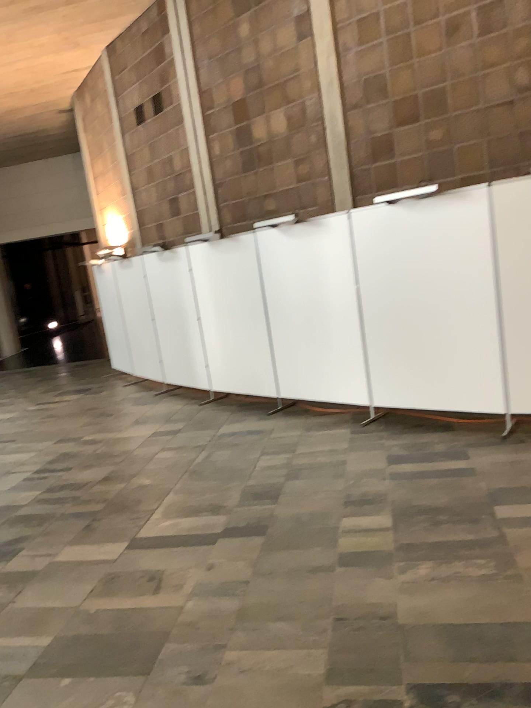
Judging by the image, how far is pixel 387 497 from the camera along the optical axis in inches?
152

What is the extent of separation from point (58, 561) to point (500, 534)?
8.65 feet

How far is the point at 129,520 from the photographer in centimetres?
413

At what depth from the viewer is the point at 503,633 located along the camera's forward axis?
7.95ft

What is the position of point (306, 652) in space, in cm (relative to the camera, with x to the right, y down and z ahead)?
(18, 131, 250)

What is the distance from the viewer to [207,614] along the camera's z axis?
288 cm

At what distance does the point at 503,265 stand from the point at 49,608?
12.6ft

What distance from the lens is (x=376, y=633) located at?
8.36ft

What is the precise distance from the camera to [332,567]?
3129mm

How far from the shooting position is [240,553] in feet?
11.2

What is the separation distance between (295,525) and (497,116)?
350 cm

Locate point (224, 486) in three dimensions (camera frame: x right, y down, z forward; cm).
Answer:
(-31, 107, 449)

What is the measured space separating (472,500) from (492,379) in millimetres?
1429

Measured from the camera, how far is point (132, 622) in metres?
2.90

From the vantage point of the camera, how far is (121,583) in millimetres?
3279

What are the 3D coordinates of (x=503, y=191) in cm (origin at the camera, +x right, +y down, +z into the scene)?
(180, -117, 442)
